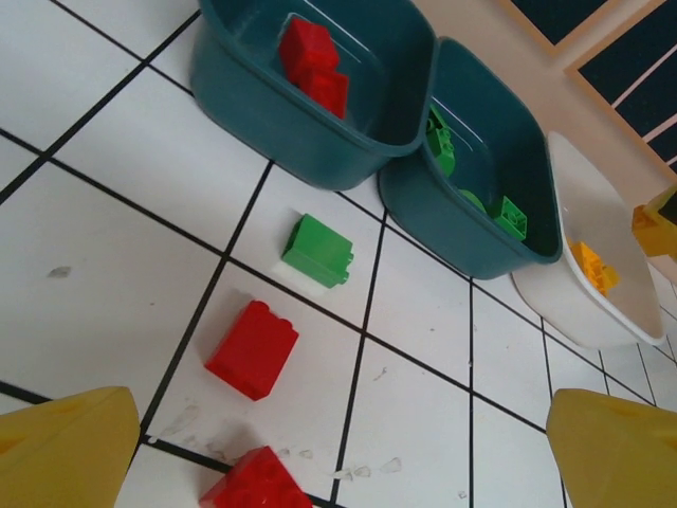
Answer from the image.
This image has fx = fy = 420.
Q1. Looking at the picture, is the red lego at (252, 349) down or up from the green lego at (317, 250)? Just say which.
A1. down

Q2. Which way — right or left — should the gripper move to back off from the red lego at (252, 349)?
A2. right

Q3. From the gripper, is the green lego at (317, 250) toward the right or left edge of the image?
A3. left

